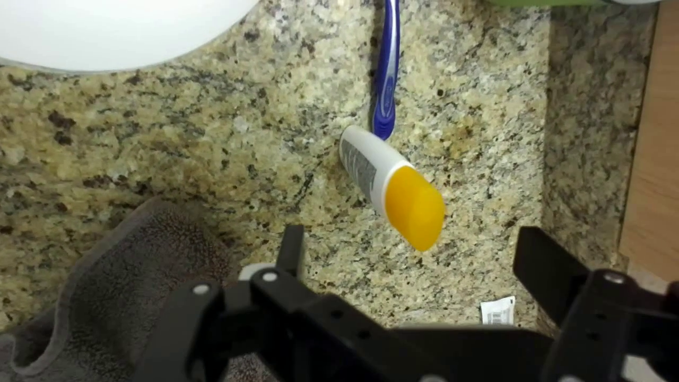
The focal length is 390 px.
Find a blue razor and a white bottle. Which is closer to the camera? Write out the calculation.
Blue razor: at (388, 64), depth ≈ 24.5 cm
White bottle: at (406, 199), depth ≈ 19.1 cm
Depths: 19.1 < 24.5
Answer: white bottle
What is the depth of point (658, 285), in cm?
28.1
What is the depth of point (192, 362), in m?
0.083
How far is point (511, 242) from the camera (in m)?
0.384
